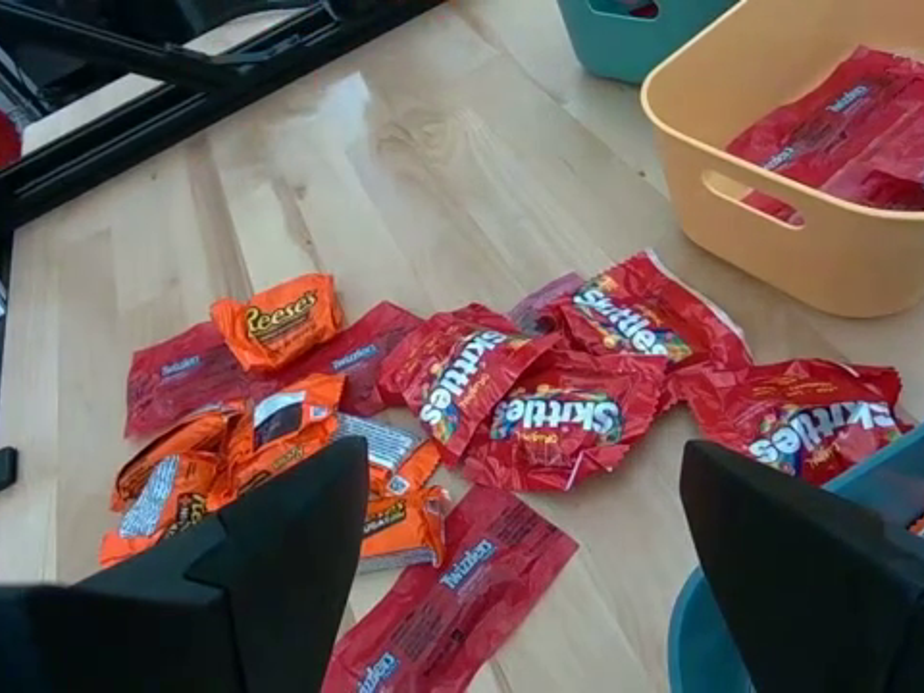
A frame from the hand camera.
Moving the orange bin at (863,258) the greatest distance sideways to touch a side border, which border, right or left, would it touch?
left
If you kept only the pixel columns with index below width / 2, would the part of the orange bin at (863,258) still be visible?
no
